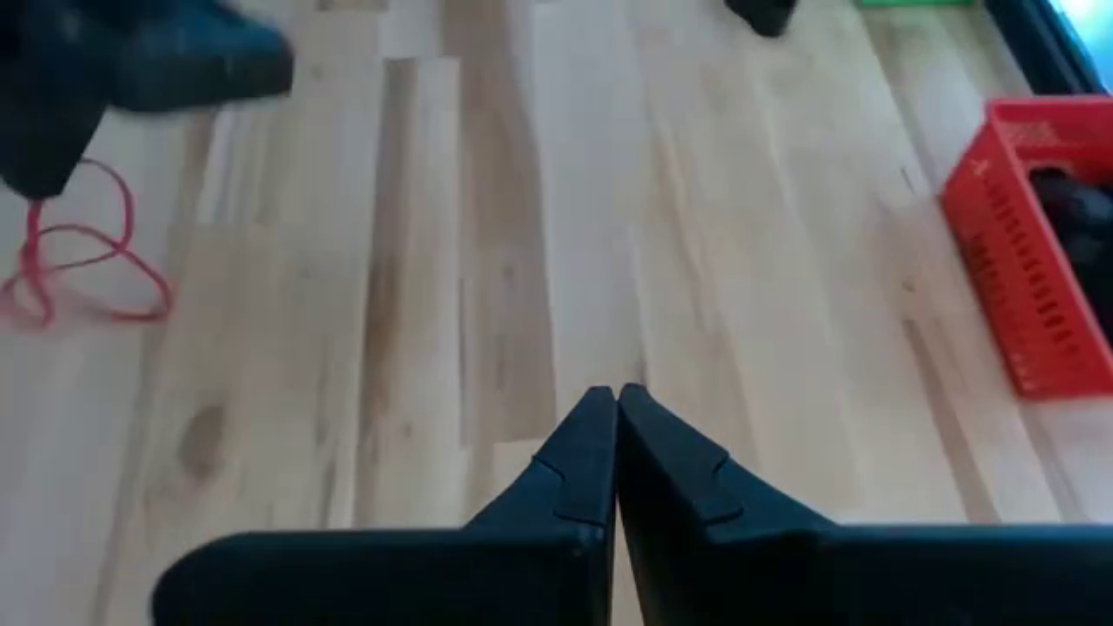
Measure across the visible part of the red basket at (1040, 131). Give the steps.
True size: about 14.5 cm
Opposite edges: (1026, 99), (1026, 397)
Size in pixels = 397 - 99 = 298 px
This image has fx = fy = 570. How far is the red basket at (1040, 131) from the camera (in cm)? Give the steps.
Distance from the camera = focal length * true size / size in pixels = 570 * 14.5 / 298 = 27.7 cm
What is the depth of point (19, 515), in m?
0.223
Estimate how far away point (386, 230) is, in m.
0.286
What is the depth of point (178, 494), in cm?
23.0
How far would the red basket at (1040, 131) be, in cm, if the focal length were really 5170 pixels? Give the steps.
Distance from the camera = focal length * true size / size in pixels = 5170 * 14.5 / 298 = 251.6 cm
